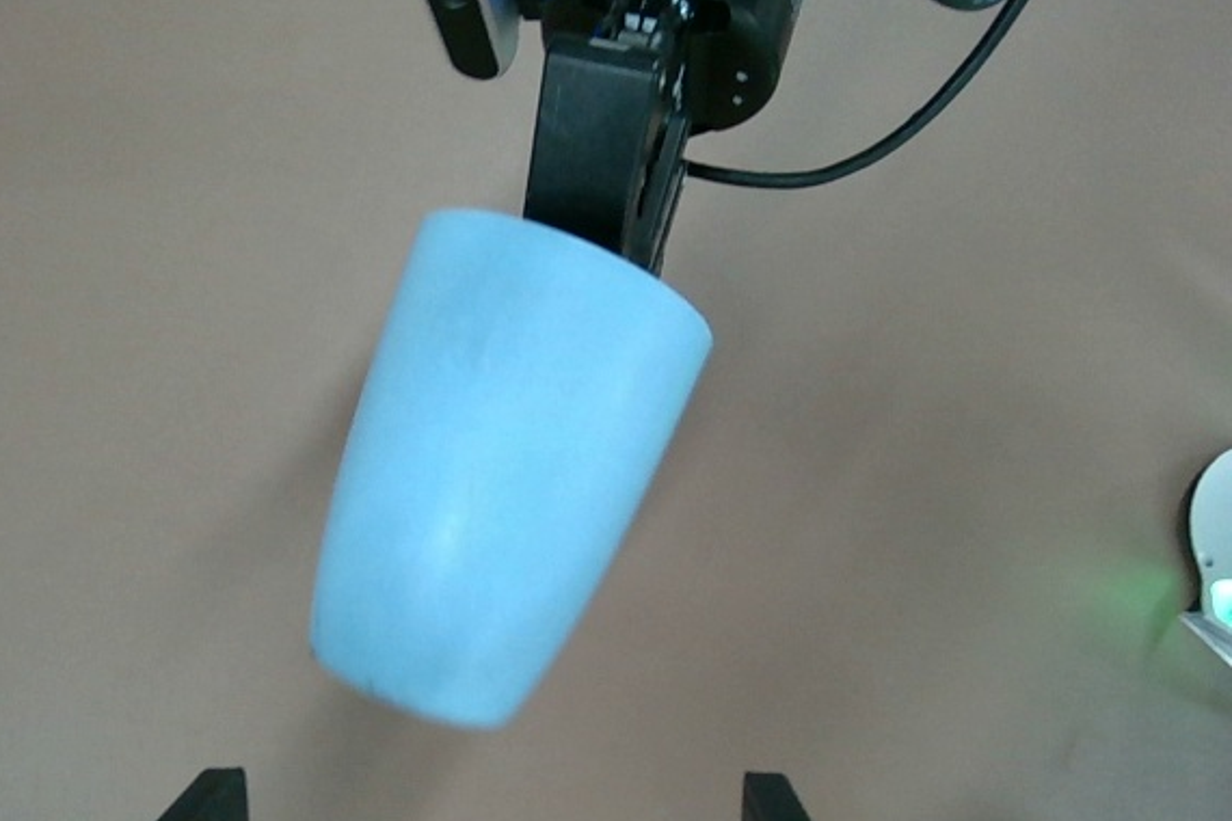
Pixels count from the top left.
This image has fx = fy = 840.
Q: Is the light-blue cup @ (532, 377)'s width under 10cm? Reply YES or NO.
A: YES
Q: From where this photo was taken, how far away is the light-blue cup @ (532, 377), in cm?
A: 20.8cm
